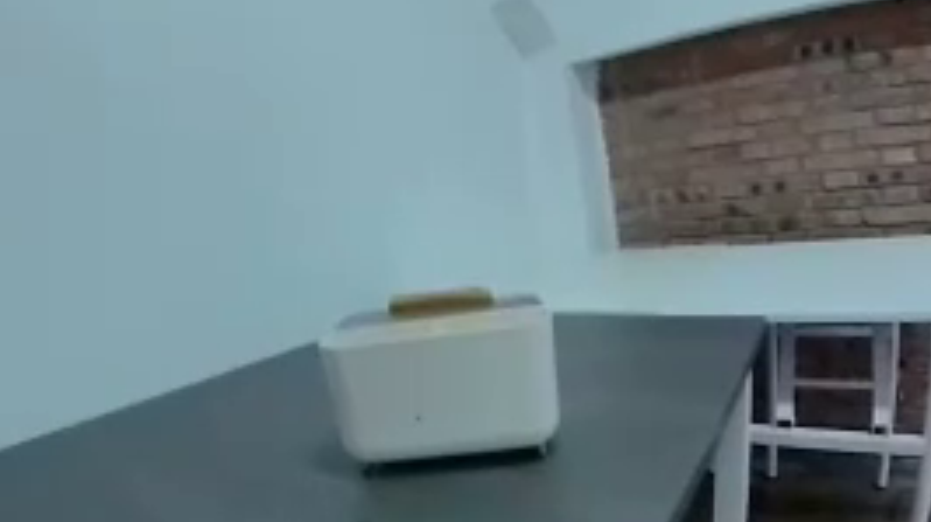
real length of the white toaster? 0.193 m
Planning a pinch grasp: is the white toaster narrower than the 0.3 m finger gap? yes
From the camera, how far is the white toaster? 0.440 m
